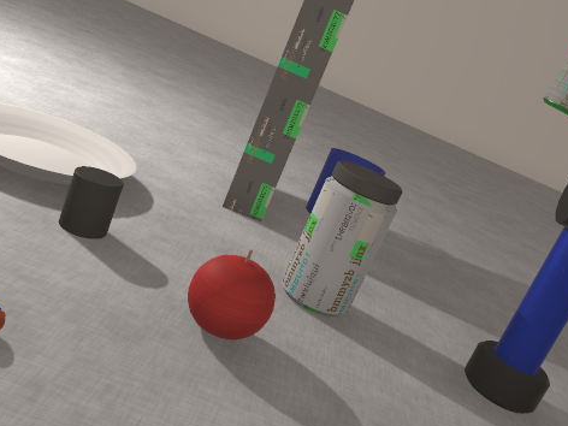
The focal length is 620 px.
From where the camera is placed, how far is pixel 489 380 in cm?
55.0

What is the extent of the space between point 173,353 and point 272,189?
0.361m

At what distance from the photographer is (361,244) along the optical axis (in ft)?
1.832

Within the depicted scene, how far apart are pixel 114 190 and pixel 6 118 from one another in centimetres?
25.2

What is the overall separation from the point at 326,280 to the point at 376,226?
6.7cm

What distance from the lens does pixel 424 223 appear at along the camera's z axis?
1161 millimetres

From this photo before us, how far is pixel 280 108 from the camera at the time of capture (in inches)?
28.88

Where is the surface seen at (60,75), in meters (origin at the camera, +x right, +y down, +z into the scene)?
(-0.378, -0.233, 1.087)

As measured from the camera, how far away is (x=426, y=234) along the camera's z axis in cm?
108.4

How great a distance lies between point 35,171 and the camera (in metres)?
0.593

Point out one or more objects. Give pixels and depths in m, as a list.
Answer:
- jar (341,238): 0.556 m
- cylinder (90,202): 0.529 m
- box (289,96): 0.729 m

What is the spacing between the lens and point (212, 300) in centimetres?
44.2

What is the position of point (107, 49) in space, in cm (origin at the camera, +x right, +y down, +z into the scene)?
(-42.8, -39.6, 155.5)

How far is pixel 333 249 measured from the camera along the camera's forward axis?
55.9cm
